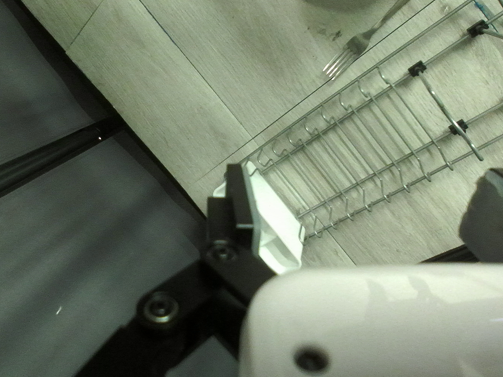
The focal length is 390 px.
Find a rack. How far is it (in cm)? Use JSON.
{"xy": [350, 156], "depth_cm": 54.9}
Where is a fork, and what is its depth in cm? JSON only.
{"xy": [345, 57], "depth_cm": 50.3}
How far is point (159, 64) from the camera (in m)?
0.598
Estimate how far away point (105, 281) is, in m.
0.532
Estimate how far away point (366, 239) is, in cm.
59.0
